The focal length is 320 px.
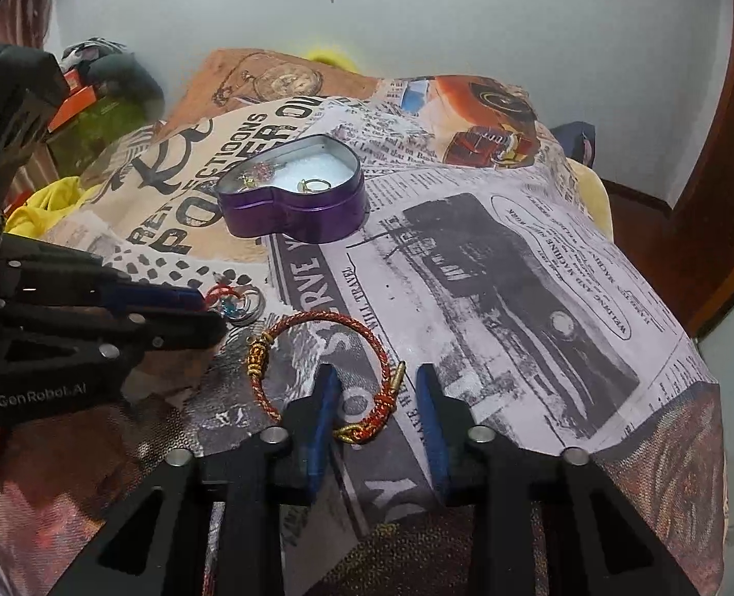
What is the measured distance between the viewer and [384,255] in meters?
0.17

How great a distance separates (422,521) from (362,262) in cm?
12.8

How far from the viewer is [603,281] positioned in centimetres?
15.6

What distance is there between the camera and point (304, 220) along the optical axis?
181mm

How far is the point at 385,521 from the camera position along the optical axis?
0.08m

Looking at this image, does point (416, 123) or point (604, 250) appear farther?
point (416, 123)

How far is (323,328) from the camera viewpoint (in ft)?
0.46

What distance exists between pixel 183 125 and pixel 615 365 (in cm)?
66.6

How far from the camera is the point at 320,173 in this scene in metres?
0.21

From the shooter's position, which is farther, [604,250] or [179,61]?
[179,61]

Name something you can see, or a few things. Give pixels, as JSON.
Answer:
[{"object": "red-and-gold bangle", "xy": [313, 358]}]

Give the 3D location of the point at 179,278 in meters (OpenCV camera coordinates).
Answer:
(-0.115, -0.012, 0.171)

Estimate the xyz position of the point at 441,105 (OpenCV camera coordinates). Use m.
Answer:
(0.132, -0.346, 0.485)

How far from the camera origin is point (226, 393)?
4.75 inches

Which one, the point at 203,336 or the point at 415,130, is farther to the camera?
the point at 415,130

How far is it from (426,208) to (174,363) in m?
0.18

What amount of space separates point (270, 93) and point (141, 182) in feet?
1.14

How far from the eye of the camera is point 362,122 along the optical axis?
0.30 metres
